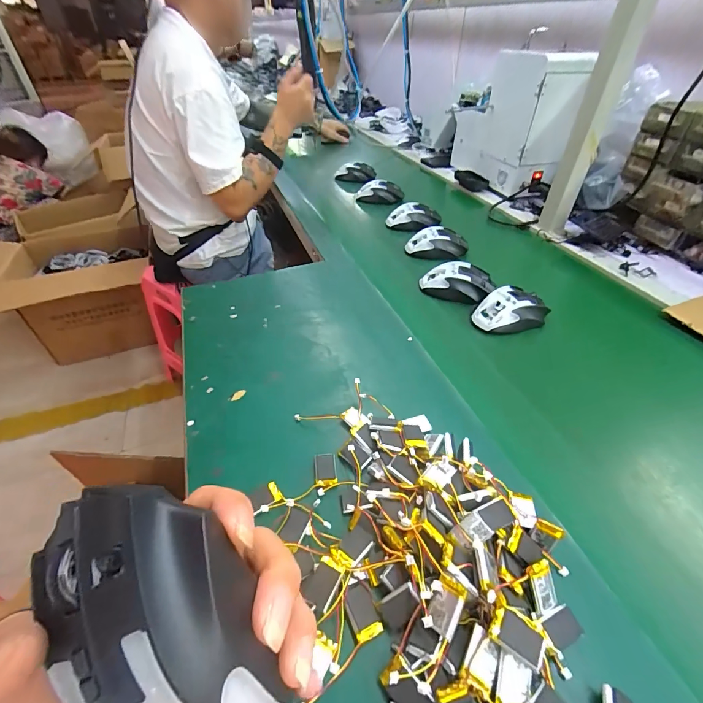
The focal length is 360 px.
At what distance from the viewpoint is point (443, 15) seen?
136.1 cm

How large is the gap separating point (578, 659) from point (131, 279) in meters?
1.597

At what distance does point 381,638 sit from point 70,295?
5.276 feet

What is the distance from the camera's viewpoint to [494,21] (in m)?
1.087

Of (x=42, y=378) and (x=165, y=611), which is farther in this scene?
(x=42, y=378)

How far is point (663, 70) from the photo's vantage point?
2.378 ft

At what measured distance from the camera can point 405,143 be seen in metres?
1.276

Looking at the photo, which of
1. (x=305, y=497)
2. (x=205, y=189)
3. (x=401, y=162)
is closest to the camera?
(x=305, y=497)

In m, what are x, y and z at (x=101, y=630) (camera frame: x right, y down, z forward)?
(-0.080, 0.089, 0.116)

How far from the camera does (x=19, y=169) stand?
81.19 inches

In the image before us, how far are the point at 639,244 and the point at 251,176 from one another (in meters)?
0.866

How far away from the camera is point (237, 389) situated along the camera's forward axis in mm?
430

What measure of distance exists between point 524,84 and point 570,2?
1.425ft

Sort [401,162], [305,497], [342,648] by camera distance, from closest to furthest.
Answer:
[342,648] < [305,497] < [401,162]

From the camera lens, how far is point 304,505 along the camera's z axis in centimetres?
31.8

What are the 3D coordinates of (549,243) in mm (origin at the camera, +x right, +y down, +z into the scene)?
(413, -224, 756)

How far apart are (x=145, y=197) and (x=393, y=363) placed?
90.3 centimetres

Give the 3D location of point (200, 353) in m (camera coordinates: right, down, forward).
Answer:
(-0.202, 0.003, 0.488)

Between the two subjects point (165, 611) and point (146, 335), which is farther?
point (146, 335)

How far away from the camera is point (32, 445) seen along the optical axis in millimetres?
1289

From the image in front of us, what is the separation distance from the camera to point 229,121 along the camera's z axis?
2.773ft

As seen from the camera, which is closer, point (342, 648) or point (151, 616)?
point (151, 616)

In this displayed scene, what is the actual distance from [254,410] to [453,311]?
1.129 feet
